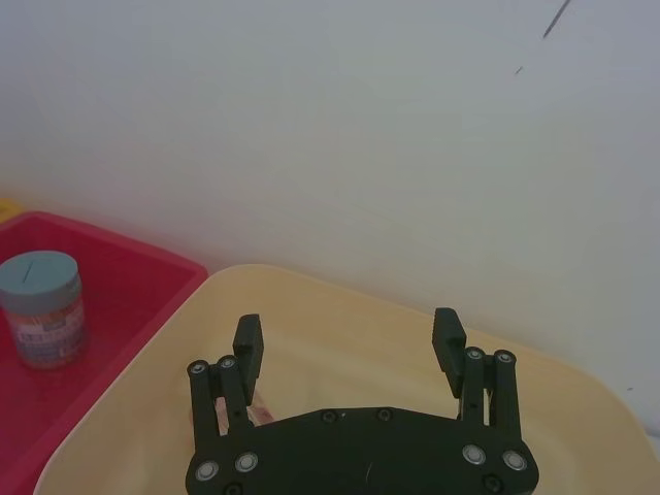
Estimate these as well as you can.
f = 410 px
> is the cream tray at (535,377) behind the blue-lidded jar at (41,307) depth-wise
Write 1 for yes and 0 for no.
1
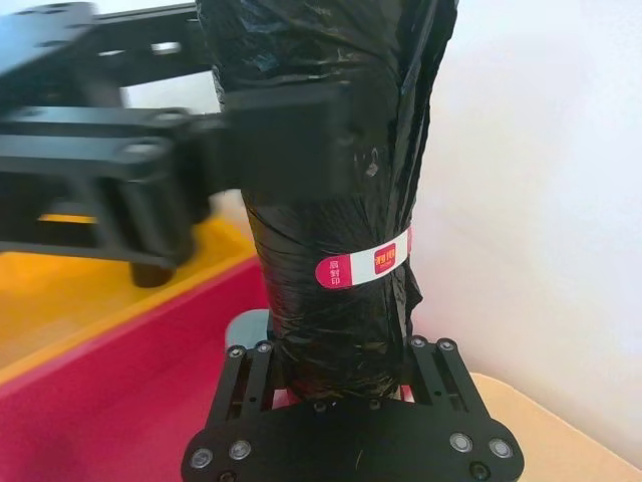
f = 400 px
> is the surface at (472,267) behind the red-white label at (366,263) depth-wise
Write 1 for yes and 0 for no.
1
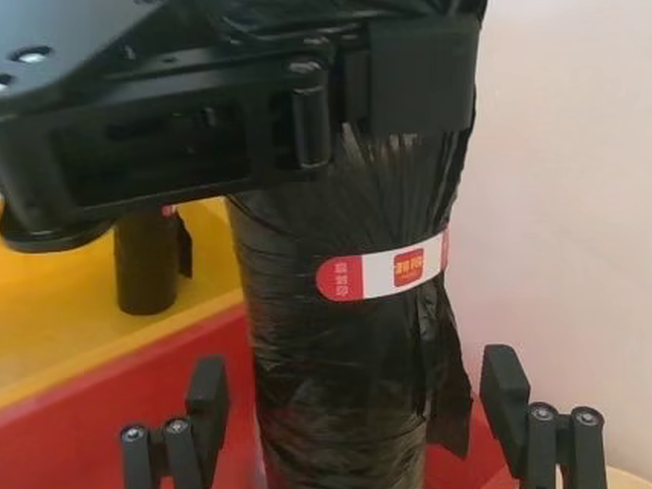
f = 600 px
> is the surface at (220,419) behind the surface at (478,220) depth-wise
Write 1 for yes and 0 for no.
0
